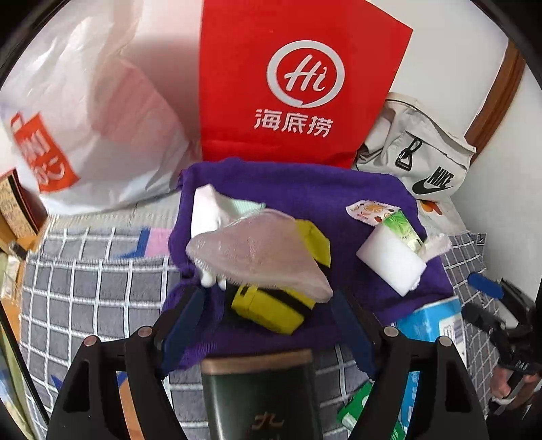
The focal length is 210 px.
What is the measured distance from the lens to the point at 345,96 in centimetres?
19.1

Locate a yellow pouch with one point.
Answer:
[271, 308]

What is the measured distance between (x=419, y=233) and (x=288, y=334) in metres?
0.25

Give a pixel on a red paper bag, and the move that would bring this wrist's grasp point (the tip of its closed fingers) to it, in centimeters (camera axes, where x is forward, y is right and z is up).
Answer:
[301, 84], offset (4.8, 3.7, 19.7)

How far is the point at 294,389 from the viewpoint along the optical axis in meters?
0.11

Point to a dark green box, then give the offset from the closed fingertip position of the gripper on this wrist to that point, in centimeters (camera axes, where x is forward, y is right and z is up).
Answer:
(261, 389), offset (-2.4, -0.4, -6.4)

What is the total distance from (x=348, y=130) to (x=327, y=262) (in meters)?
0.17

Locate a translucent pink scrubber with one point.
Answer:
[261, 250]

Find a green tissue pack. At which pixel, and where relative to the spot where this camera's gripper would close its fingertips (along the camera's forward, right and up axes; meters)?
(403, 230), offset (0.118, 0.192, 0.042)

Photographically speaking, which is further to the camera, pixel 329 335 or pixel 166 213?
pixel 166 213

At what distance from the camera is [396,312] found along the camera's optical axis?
17.9 centimetres

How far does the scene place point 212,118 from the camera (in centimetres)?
21.0

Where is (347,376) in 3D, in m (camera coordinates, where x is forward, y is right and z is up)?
(0.168, 0.082, -0.147)

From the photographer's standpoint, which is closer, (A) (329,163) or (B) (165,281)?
(B) (165,281)

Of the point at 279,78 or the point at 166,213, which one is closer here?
the point at 279,78

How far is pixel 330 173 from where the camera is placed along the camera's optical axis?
0.27 m

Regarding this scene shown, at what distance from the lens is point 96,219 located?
0.653ft

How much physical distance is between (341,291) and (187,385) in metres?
0.16

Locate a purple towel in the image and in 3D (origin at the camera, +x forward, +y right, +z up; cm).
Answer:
[298, 189], at (27.5, 4.2, 6.2)

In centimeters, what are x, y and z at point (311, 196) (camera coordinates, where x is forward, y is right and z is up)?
(27.8, 6.0, 5.3)

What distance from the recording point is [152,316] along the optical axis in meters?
0.17

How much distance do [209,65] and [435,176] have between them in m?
0.40

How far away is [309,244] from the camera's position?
0.20 metres
